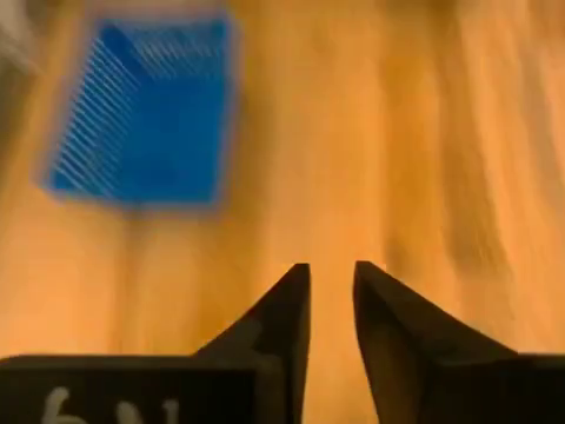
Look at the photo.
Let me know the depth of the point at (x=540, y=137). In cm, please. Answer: 25.8 centimeters
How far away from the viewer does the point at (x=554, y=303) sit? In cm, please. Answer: 22.9 centimeters
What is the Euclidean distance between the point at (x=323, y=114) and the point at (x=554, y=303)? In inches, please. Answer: 7.7 inches
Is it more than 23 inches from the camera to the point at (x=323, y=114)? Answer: nope
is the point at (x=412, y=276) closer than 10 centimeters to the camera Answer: nope
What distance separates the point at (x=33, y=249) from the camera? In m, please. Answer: 0.274 meters
